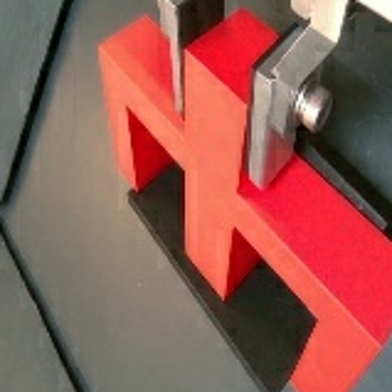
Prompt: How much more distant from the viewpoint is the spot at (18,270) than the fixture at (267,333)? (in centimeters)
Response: 16.8 cm.

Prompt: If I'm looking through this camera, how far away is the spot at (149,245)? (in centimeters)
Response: 27.2 cm.

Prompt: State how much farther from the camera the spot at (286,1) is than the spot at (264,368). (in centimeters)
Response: 2.8 cm.

